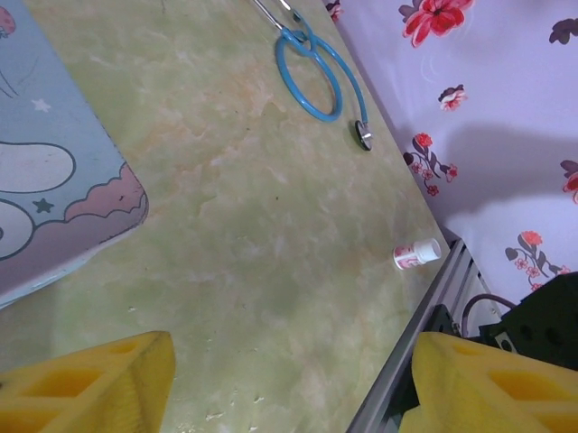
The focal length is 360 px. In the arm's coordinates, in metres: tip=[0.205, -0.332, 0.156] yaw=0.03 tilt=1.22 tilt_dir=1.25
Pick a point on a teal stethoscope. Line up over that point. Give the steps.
Teal stethoscope: pixel (295, 38)
Where the gripper would land: (102, 377)
Offset right in the picture ≈ 0.105 m
Offset up in the picture ≈ 0.400 m
Picture right, in the arm's axes = (cos(yaw), sin(yaw)) = (cos(0.03), sin(0.03)) = (1.000, 0.030)
Picture up, in the arm's axes = (-sin(yaw), cos(yaw)) = (-0.030, 1.000)
Move = offset right × picture right + offset up × picture up = 0.105 × (1.000, 0.030) + 0.400 × (-0.030, 1.000) = (0.093, 0.403) m
New position = tip + move = (0.205, -0.332) + (0.093, 0.403) = (0.298, 0.071) m
Length of the move = √(0.093² + 0.403²) = 0.414 m
Lined up before the move (within 0.02 m)? 0.414 ≥ 0.02, so no
